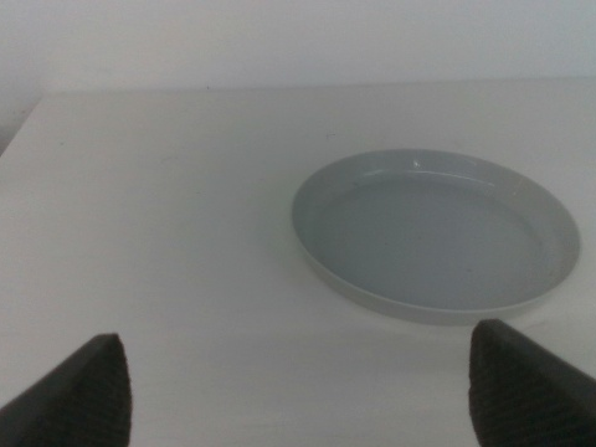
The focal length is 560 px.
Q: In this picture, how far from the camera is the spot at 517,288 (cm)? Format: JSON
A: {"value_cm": 33.6}
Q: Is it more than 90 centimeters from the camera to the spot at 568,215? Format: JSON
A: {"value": false}
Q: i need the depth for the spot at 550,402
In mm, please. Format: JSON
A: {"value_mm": 88}
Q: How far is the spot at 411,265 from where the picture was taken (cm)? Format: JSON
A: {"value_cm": 35.5}
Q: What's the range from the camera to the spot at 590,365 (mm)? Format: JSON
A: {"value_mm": 288}
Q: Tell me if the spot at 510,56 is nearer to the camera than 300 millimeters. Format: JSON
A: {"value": false}
